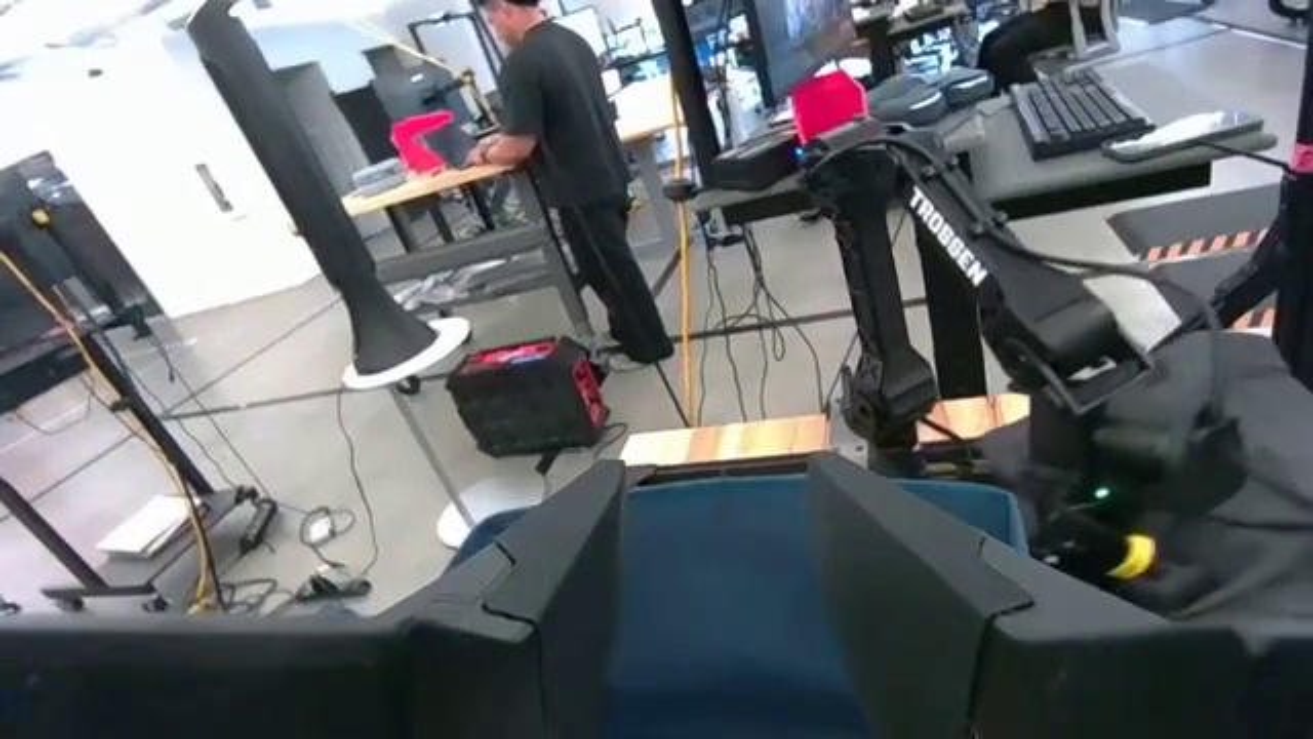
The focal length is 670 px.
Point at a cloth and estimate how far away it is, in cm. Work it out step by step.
Location: (554, 93)
Opposite edges: (506, 132), (609, 103)
Span in the image = sqrt((609 - 506)^2 + (132 - 103)^2) = 107 px
Physical span: about 40.1 cm
Depth = focal length * physical span / span in the image = 670 * 40.1 / 107 = 251.1 cm
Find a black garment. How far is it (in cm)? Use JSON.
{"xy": [595, 224], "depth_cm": 262.7}
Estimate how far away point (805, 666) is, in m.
0.503
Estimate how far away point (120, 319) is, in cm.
231.0
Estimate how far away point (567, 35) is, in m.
2.377
